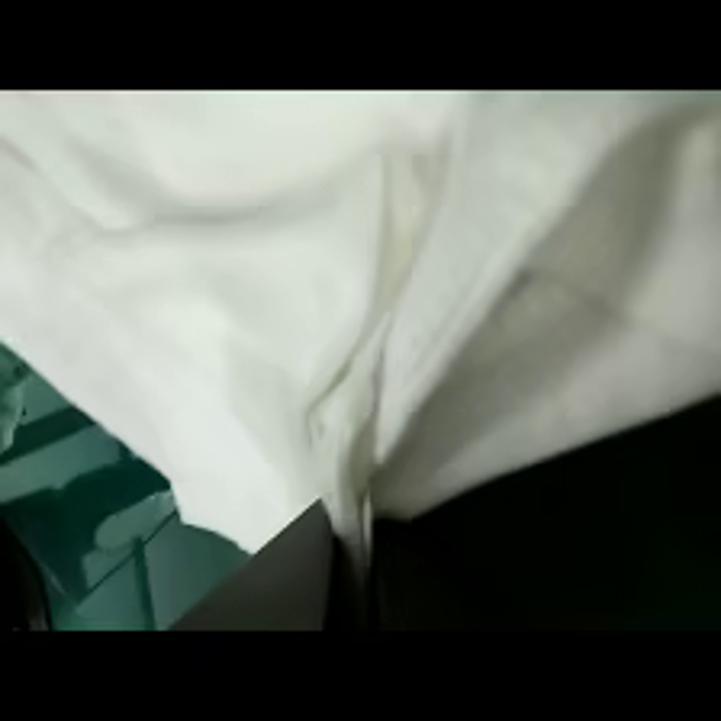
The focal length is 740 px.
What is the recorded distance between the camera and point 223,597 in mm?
114

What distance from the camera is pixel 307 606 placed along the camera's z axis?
0.11 metres

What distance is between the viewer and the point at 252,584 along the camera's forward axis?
0.388ft
